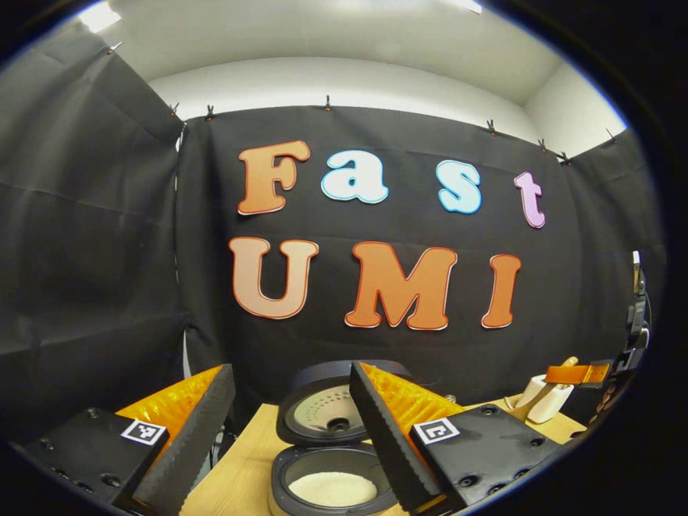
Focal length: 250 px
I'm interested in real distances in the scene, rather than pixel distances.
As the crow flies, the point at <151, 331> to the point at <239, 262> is 42 cm.
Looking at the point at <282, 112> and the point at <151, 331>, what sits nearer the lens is the point at <151, 331>.
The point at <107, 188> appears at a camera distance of 44 cm.
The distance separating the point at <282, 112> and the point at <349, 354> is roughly 112 cm.
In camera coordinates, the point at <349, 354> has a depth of 79 cm.
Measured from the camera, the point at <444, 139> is 87 cm away.
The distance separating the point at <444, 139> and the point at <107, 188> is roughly 122 cm.
